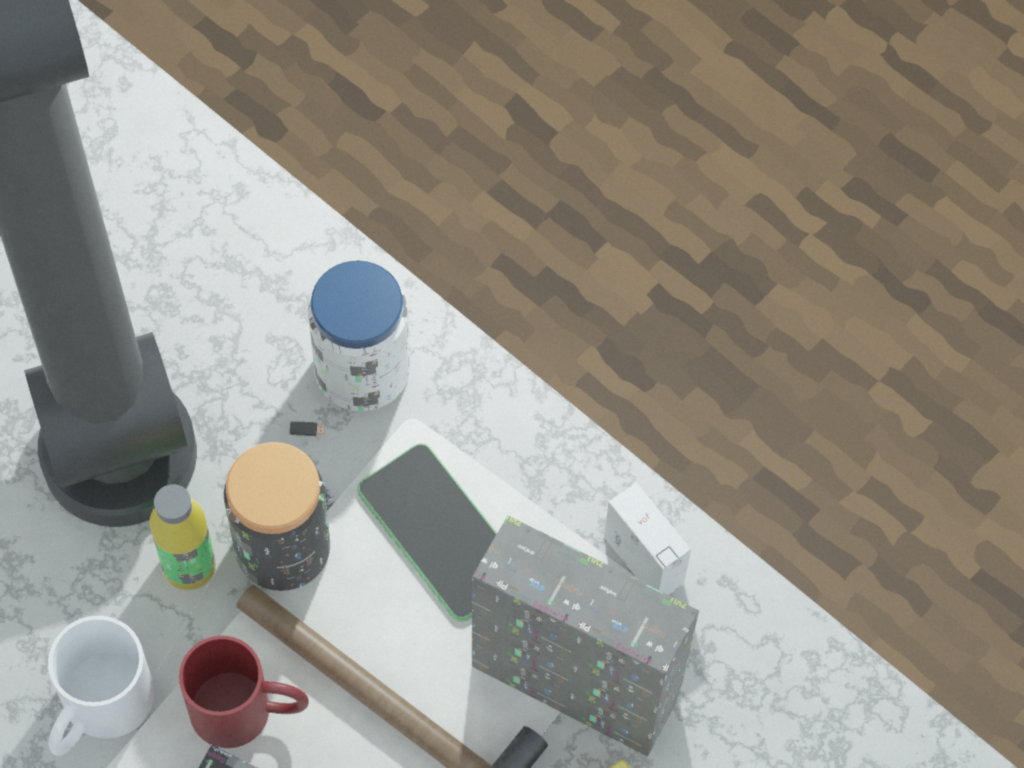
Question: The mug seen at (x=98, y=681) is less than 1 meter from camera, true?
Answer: No

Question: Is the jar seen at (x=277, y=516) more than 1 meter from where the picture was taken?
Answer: Yes

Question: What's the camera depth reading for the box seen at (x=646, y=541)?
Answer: Roughly 2.35 meters

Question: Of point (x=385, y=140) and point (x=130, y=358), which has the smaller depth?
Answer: Point (x=130, y=358)

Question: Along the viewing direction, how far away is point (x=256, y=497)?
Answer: Roughly 2.29 meters

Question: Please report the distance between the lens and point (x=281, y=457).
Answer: Roughly 2.30 meters

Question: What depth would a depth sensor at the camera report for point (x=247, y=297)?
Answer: Roughly 2.53 meters

